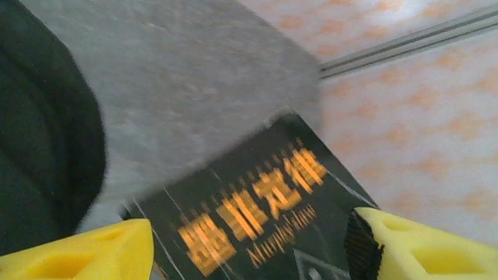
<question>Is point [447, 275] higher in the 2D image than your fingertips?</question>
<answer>No.</answer>
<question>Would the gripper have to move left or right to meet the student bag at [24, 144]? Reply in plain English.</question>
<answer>Relative to the gripper, the student bag at [24, 144] is on the left.</answer>
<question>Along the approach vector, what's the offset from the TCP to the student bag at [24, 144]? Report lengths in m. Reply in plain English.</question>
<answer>For the fingertips to be even with the student bag at [24, 144], the arm must advance 0.17 meters.</answer>
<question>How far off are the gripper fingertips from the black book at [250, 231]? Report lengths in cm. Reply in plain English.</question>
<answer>The straight-line distance between the gripper tips and the black book at [250, 231] is 14 centimeters.</answer>
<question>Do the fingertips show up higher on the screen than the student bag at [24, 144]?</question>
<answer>No.</answer>
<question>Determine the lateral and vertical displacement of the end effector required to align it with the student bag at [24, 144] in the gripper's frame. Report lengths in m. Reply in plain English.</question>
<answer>Aligning the claw with the student bag at [24, 144] in the tool frame takes 0.19 meters left and 0.09 meters down.</answer>
